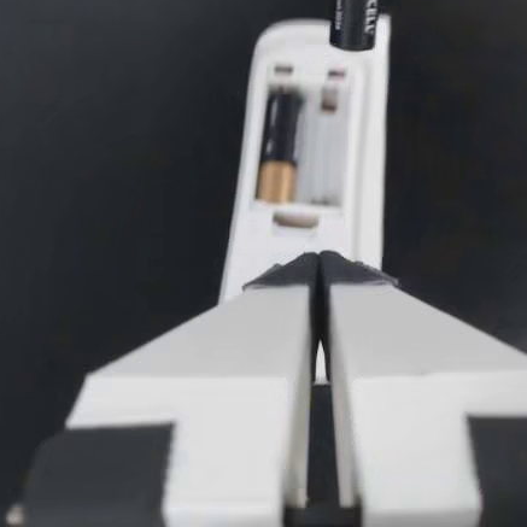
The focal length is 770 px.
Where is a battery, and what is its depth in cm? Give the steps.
Pixel: (276, 182)
Opposite edges: (261, 143), (296, 147)
Size in the image = sqrt((296 - 261)^2 + (147 - 143)^2) = 35 px
True size ≈ 1.3 cm
Depth = focal length * true size / size in the image = 770 * 1.3 / 35 = 28.6 cm
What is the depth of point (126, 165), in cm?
28.8
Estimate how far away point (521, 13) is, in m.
0.32
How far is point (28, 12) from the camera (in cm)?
31.5
